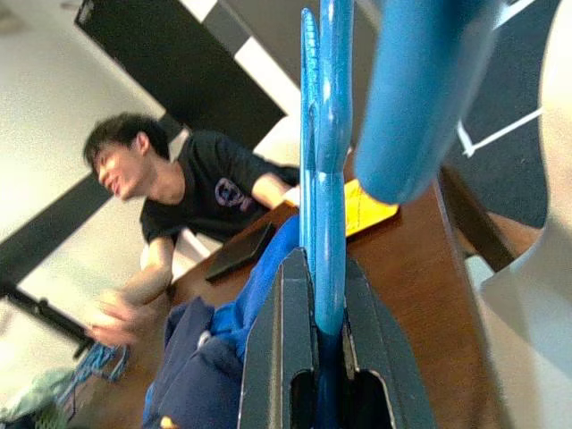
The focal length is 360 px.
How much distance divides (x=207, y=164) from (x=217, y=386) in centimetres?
75.7

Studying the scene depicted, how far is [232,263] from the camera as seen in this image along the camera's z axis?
2.024ft

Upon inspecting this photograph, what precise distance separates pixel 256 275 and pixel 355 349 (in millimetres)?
276

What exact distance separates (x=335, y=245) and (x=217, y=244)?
983 millimetres

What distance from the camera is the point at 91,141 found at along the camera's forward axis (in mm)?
910

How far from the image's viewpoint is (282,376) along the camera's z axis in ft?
0.209

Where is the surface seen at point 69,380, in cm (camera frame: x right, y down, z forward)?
(-38.7, 31.7, 66.6)

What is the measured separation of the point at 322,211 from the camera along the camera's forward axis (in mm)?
72

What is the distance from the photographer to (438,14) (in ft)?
0.233

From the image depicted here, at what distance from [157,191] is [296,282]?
0.945 metres

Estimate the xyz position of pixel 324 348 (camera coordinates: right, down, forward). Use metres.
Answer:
(0.009, 0.028, 0.072)

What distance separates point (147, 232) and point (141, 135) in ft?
0.900

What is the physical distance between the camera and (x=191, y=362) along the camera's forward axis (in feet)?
0.913

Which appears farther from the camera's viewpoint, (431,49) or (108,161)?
(108,161)

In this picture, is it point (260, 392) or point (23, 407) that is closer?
point (260, 392)

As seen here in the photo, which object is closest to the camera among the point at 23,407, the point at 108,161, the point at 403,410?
the point at 403,410

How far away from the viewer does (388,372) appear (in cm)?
6.5

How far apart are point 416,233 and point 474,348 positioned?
0.123m

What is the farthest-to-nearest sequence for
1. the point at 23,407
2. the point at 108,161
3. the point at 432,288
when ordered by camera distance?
the point at 108,161, the point at 23,407, the point at 432,288

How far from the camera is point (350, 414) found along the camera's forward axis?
69mm

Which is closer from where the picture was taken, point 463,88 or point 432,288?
point 463,88

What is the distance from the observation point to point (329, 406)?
0.072 meters

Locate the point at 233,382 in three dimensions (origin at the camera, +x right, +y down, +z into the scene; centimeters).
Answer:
(-3.3, 12.6, 25.9)
